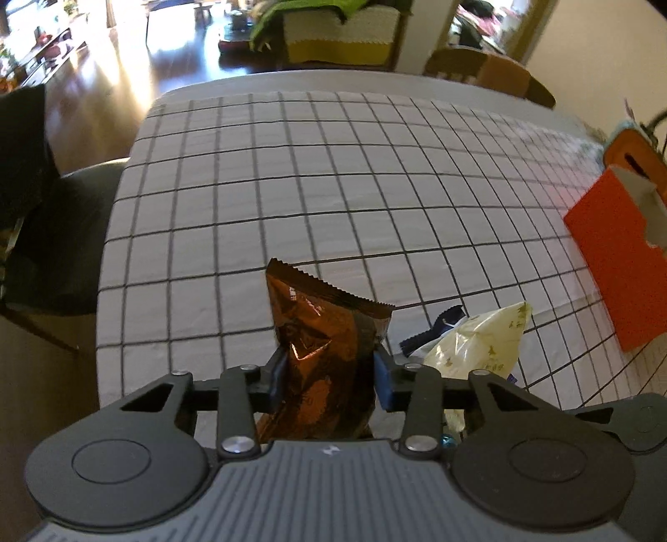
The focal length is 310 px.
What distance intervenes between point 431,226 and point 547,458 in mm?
254

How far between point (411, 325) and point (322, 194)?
14.0cm

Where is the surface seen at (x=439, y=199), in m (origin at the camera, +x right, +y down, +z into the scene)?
(0.111, -0.081, 0.299)

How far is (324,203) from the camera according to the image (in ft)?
0.89

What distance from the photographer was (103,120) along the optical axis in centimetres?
145.1

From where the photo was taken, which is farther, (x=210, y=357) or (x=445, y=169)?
(x=445, y=169)

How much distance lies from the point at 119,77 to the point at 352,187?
8.980 ft

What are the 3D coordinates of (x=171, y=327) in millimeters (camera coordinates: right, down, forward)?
(-112, 35, 200)

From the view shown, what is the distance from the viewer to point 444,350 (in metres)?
0.17

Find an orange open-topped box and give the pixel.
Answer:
(616, 258)

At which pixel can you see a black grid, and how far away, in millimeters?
(334, 179), 288 millimeters

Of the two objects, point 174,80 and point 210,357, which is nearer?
point 210,357

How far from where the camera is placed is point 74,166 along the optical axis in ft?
4.06

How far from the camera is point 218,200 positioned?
0.843 ft

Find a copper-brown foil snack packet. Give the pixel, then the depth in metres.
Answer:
(330, 355), 0.127 metres

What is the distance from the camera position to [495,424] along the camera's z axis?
0.06 meters

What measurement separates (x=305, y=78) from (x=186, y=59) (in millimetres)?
2393

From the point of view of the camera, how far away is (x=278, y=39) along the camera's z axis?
1.38 m

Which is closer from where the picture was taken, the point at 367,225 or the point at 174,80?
the point at 367,225

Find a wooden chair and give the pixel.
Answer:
[492,79]

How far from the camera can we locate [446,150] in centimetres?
34.6
